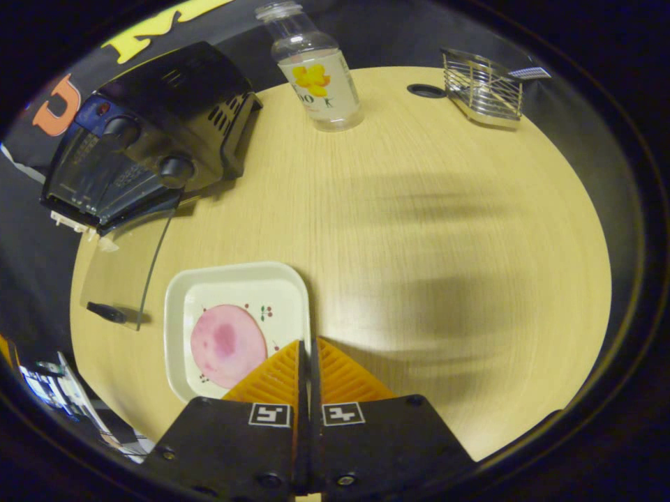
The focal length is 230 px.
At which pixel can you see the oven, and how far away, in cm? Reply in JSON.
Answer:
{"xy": [149, 150], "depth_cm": 12.8}

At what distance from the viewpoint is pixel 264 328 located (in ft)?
0.528

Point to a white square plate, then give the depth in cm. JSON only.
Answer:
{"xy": [282, 300], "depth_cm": 16.6}

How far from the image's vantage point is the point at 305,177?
20.5 centimetres

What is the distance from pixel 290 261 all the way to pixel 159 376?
0.240 metres

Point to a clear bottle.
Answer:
[317, 70]

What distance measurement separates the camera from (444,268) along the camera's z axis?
0.148m

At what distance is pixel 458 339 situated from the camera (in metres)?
0.127

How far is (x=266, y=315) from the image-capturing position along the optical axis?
164 millimetres

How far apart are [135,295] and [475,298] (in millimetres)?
383

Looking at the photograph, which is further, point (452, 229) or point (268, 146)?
point (268, 146)

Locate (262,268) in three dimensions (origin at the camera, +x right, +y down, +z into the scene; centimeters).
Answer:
(-5.4, 1.5, 16.4)

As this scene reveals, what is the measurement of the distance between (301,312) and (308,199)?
0.111m

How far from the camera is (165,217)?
0.240 metres

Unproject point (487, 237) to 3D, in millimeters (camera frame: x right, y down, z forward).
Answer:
(121, -13, 146)

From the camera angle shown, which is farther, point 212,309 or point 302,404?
point 212,309

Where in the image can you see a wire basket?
(481,87)

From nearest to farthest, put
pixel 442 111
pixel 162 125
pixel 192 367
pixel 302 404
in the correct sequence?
pixel 302 404 → pixel 162 125 → pixel 192 367 → pixel 442 111

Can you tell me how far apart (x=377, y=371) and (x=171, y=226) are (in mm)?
294

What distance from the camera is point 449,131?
0.616ft

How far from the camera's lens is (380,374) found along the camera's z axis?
132 mm
